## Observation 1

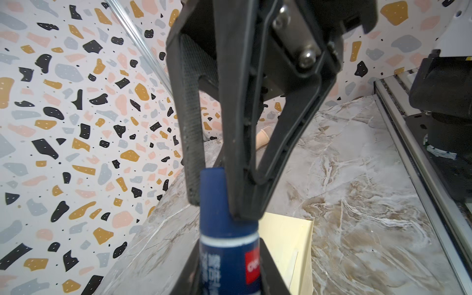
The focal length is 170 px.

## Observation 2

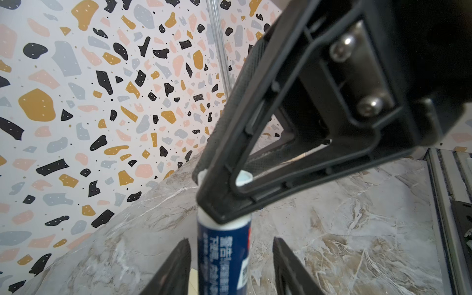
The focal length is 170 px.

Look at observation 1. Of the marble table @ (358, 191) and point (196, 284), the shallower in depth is point (196, 284).
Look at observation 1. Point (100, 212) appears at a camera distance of 51.6 cm.
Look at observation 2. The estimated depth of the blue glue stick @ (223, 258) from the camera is 6.8 cm.
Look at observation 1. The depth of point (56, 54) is 48.5 cm.
